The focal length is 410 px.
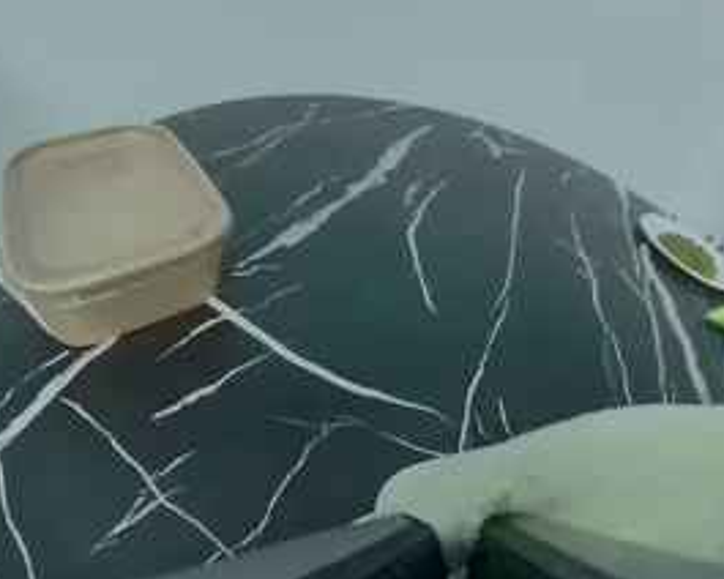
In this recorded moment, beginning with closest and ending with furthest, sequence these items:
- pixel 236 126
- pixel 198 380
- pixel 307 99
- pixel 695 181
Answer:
pixel 198 380, pixel 236 126, pixel 307 99, pixel 695 181

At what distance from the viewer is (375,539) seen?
8.8 centimetres

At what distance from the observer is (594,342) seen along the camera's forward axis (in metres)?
0.276

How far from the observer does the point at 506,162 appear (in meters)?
0.518

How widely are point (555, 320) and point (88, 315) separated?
300mm

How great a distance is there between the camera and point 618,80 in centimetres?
66.9

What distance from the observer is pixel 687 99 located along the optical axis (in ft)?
2.357

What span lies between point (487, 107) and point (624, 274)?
1.422ft

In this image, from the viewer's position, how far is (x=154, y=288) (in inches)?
8.36

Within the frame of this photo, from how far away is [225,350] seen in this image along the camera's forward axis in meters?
0.225

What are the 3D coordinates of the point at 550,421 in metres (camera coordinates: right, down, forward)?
(0.110, 0.079, 0.218)

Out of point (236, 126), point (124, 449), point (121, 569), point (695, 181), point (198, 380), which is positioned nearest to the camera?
point (121, 569)

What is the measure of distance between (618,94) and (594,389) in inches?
29.02

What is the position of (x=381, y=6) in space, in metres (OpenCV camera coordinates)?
(0.013, -0.405, 0.534)

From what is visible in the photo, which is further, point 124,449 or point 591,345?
point 591,345

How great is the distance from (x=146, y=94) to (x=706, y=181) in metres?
1.319

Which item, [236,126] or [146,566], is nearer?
[146,566]

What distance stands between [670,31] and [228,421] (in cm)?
97.2

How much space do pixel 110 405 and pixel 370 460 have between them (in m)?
0.130

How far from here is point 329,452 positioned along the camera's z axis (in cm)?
19.0

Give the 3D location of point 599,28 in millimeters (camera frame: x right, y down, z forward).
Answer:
(401, -482, 593)

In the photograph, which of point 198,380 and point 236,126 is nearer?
point 198,380

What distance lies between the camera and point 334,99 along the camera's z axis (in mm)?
569
